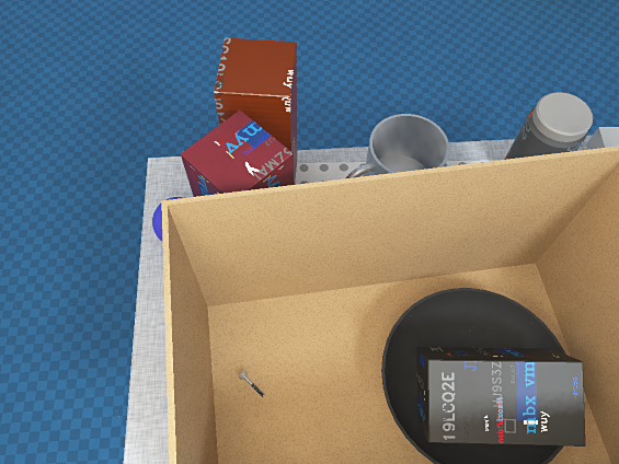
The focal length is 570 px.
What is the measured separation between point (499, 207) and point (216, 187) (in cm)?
25.2

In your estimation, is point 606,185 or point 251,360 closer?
point 606,185

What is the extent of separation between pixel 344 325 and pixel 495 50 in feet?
5.173

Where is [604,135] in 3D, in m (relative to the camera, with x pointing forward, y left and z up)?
(0.700, -0.359, 0.118)

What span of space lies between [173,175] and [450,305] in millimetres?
365

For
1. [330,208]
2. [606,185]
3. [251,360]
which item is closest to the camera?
[330,208]

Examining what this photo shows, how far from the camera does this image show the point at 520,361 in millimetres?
477

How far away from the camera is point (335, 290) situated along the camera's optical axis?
63.3cm

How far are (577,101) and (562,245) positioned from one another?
0.158 metres

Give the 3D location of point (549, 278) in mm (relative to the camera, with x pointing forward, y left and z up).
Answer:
(625, -260, -50)

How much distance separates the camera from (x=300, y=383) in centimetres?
58.4

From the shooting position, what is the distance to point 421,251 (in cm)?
57.6

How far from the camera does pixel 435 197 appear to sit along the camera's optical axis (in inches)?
19.00

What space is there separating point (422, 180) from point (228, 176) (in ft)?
0.518

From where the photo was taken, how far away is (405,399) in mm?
563

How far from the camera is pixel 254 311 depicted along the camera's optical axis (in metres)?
0.620

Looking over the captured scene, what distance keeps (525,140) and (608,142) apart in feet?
0.449

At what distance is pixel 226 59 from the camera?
0.530 meters

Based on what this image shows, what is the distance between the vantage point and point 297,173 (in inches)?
27.90

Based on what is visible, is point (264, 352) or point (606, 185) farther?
point (264, 352)

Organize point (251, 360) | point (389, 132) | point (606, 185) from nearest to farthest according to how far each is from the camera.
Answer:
point (606, 185), point (251, 360), point (389, 132)

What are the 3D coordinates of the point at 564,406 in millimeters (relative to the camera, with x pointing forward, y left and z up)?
(473, -209, -143)

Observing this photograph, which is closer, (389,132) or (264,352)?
(264,352)
